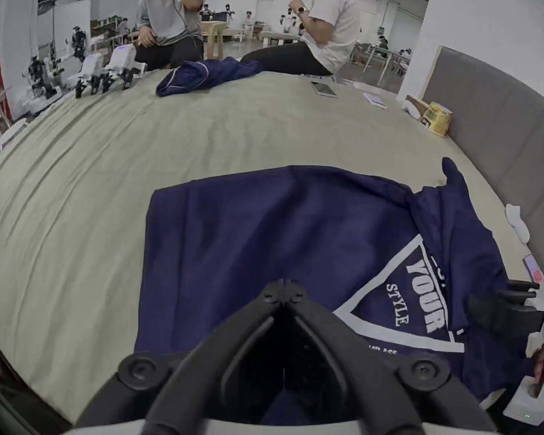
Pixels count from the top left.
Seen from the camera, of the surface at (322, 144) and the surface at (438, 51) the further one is the surface at (438, 51).
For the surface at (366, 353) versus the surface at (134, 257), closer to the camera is the surface at (366, 353).
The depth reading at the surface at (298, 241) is 9.5 inches.
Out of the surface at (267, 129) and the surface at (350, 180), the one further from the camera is the surface at (267, 129).
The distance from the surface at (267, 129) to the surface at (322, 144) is 4.8 inches.
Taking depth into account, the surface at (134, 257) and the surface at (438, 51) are 51.5 inches apart.
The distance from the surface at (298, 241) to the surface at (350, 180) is 5.6 inches.
